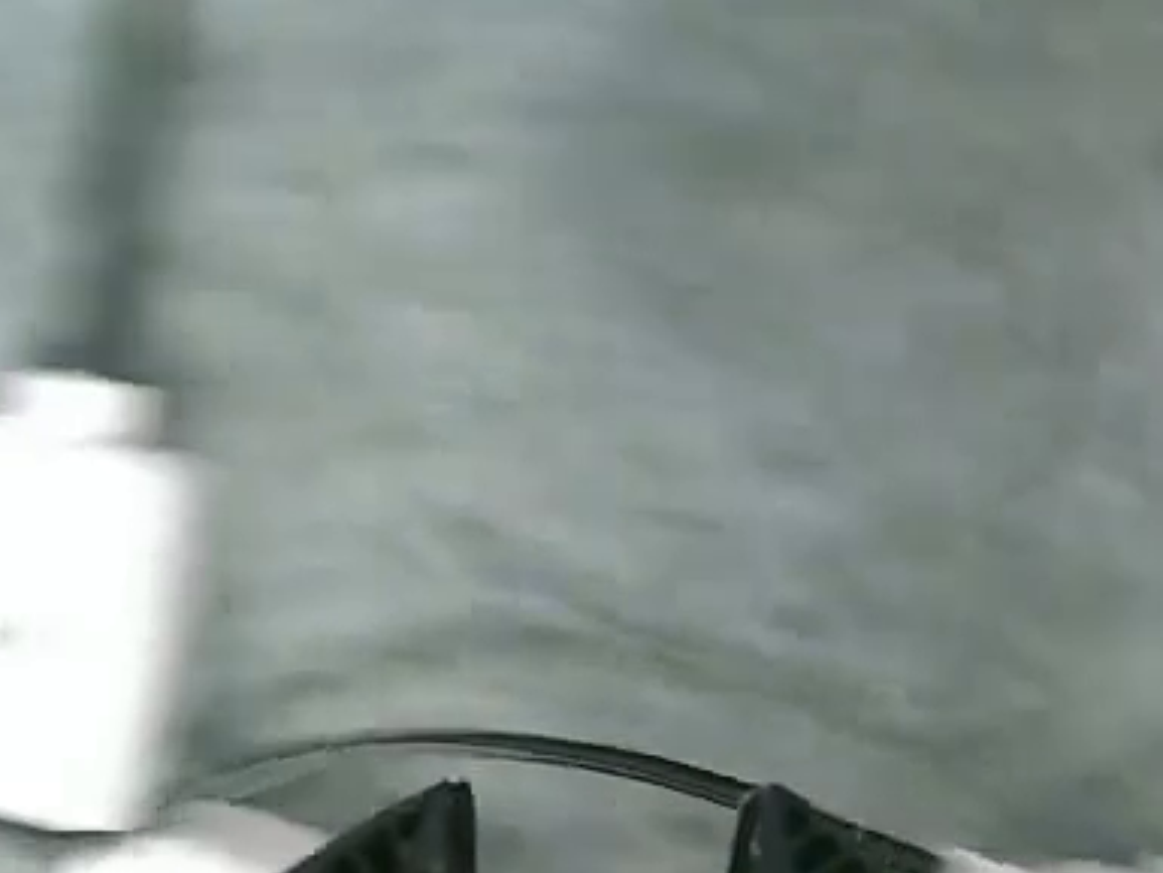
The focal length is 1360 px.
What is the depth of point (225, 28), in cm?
17.3
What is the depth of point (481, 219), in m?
0.179
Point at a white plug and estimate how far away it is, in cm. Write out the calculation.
Pixel: (34, 626)
Edge pixels: (1, 818), (77, 374)
Span in pixels = sqrt((77 - 1)^2 + (818 - 374)^2) = 450 px
Actual span ≈ 5.7 cm
Depth = focal length * actual span / span in pixels = 1360 * 5.7 / 450 = 17.2 cm
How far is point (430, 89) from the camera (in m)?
0.175
